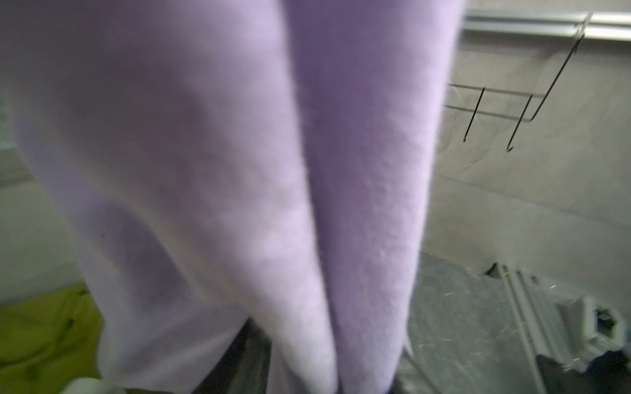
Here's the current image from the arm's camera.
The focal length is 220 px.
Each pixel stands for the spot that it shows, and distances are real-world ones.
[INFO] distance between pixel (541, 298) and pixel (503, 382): 27.5 centimeters
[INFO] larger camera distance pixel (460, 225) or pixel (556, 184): pixel (460, 225)
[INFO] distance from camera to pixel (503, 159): 47.6 centimeters
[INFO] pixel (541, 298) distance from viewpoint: 51.0 centimeters
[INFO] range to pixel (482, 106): 44.9 centimeters
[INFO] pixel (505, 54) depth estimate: 40.3 centimeters
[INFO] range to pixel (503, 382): 35.5 centimeters
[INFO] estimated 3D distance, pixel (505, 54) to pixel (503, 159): 19.4 centimeters
